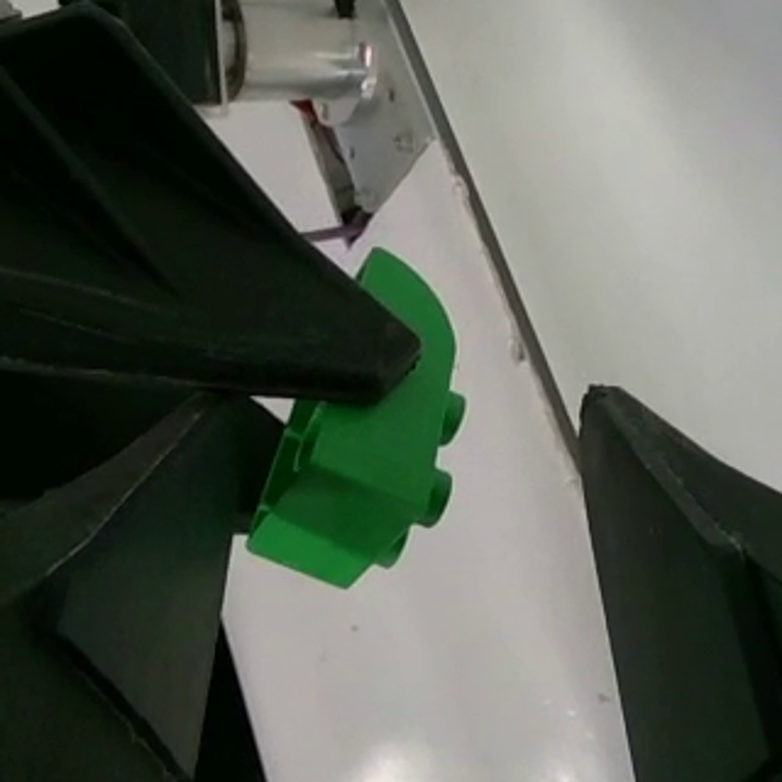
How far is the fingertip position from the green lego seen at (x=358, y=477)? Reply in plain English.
From the end effector fingertips to the green lego seen at (x=358, y=477) it is 1.5 centimeters.

